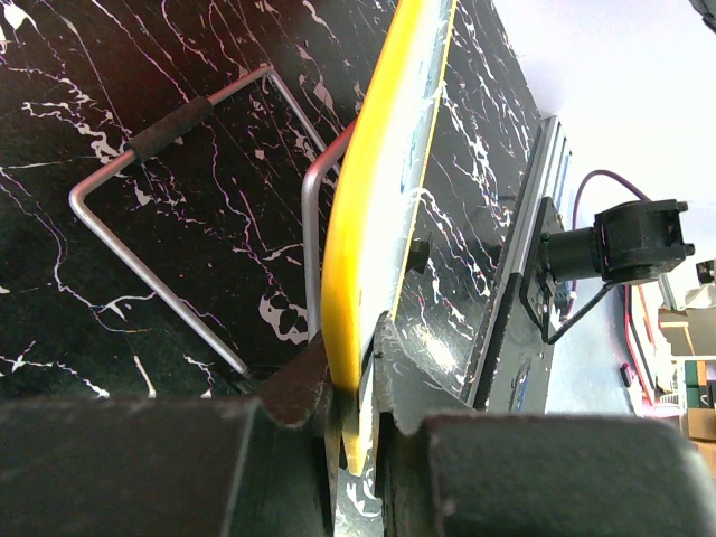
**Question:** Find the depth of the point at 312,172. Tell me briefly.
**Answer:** Relative to the camera, the point at 312,172 sits at a depth of 267 millimeters.

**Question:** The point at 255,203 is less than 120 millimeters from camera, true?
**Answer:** no

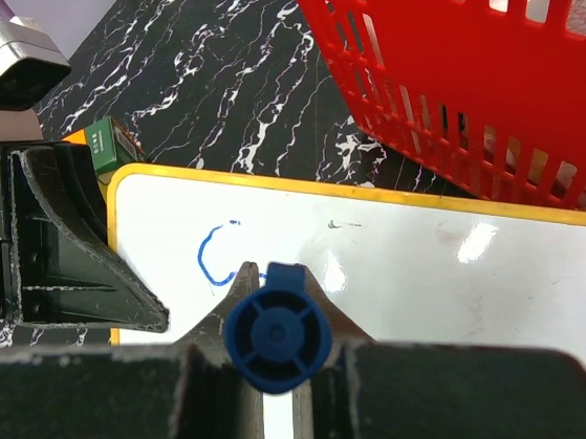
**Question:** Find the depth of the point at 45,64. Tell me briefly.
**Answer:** Relative to the camera, the point at 45,64 sits at a depth of 209 millimeters.

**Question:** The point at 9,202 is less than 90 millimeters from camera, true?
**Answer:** no

